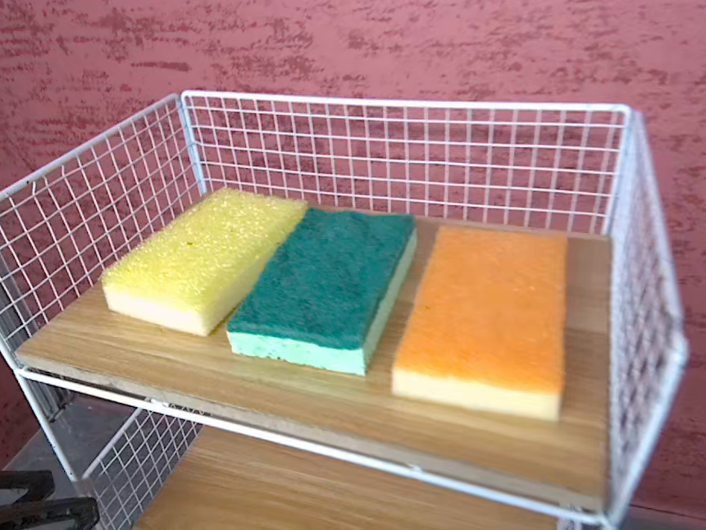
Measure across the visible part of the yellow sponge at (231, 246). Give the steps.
True size ≈ 11.8 cm
Opposite edges: (136, 317), (293, 201)
Apparent size = √((293 − 136)² + (317 − 201)²) = 195 px
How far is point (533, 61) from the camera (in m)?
0.430
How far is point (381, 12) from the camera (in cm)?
44.0
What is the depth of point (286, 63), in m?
0.487
